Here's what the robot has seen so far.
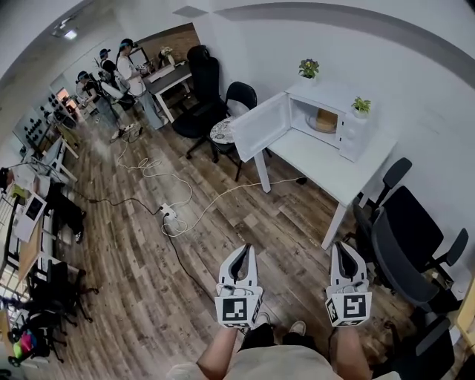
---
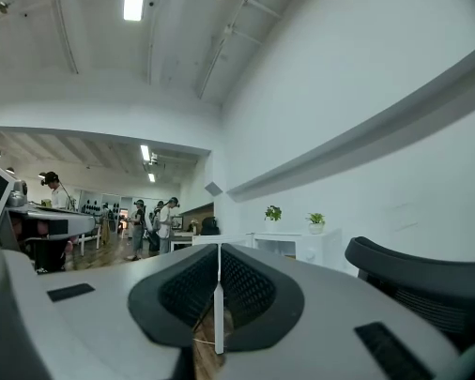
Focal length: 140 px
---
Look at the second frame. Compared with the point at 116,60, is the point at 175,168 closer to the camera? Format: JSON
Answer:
{"result": false}
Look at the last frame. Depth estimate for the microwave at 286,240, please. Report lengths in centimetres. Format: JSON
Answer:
{"result_cm": 68}
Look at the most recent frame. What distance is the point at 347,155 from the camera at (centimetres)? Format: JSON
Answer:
{"result_cm": 77}
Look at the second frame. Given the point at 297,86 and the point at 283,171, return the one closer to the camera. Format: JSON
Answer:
{"result": "point at 297,86"}
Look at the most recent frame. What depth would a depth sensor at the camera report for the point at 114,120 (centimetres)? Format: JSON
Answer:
{"result_cm": 142}
